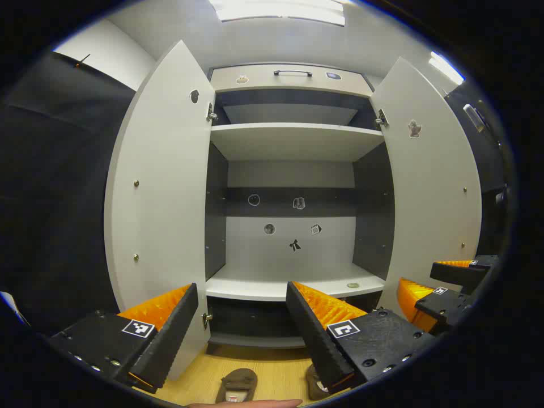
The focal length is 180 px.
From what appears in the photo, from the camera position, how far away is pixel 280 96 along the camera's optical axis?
0.467 m

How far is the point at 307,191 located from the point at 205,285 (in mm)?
465

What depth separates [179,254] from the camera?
0.264 meters

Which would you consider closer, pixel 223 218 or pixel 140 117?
pixel 140 117

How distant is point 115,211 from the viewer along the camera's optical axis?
0.428ft

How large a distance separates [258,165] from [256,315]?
0.591 meters

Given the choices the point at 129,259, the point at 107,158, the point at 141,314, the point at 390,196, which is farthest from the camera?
the point at 107,158

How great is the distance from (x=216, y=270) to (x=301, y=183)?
1.408ft

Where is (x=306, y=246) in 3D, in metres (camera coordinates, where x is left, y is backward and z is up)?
(-0.124, -0.608, -0.168)

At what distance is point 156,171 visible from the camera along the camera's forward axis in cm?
20.6

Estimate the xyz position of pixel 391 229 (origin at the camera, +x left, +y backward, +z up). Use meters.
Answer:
(-0.304, -0.379, -0.069)

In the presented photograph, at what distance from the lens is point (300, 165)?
0.636m

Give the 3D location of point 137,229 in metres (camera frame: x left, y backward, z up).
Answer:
(0.153, -0.165, -0.034)

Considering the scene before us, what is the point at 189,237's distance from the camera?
0.307 meters

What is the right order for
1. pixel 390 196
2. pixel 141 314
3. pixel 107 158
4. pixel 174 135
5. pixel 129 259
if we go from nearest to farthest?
1. pixel 141 314
2. pixel 129 259
3. pixel 174 135
4. pixel 390 196
5. pixel 107 158

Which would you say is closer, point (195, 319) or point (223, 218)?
point (195, 319)

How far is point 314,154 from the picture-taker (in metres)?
0.578

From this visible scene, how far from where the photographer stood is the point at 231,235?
60.0 cm

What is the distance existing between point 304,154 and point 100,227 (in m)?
0.880

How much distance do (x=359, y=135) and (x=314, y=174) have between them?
10.03 inches

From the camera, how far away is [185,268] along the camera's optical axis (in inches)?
10.89

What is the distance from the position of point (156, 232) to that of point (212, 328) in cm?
40.0
